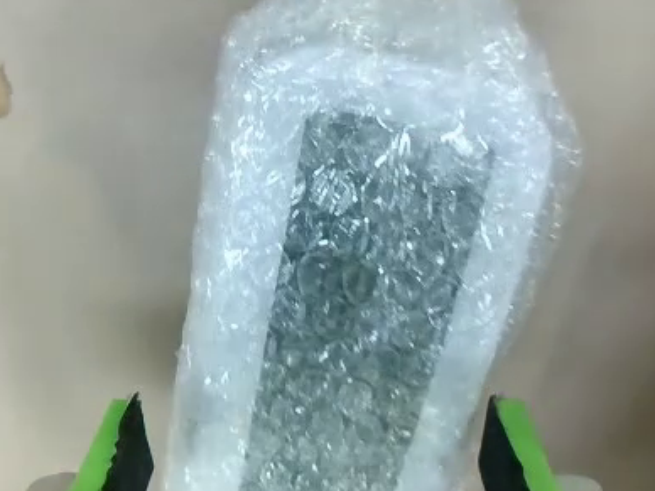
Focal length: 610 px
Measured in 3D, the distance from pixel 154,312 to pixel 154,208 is 1.4 inches.
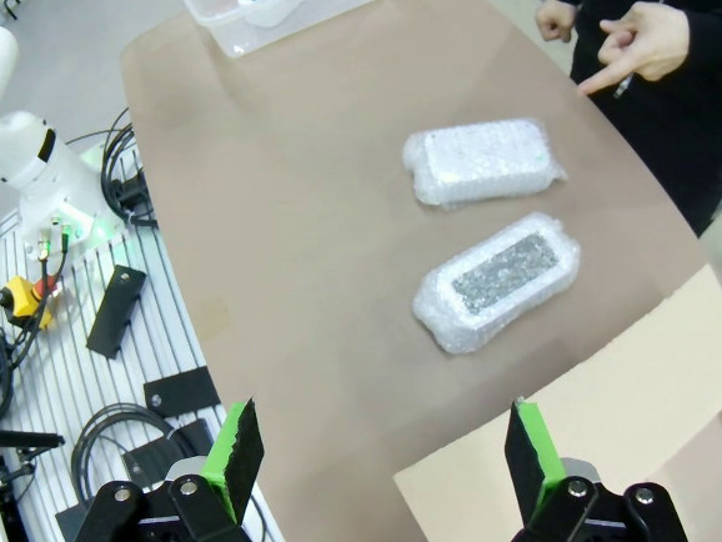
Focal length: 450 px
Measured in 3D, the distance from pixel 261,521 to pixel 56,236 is 22.8 inches.
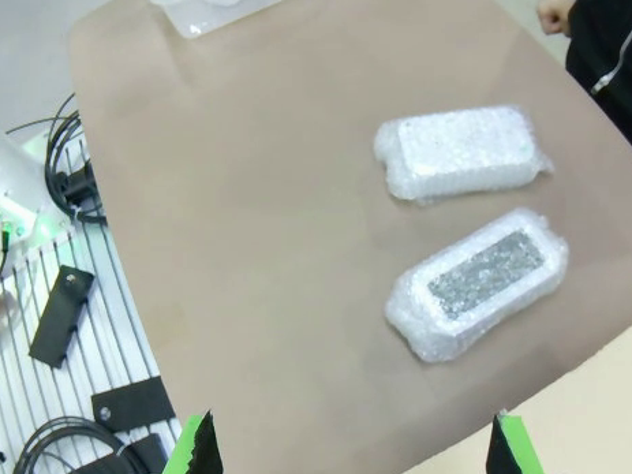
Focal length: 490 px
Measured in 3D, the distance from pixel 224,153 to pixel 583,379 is 17.5 inches.
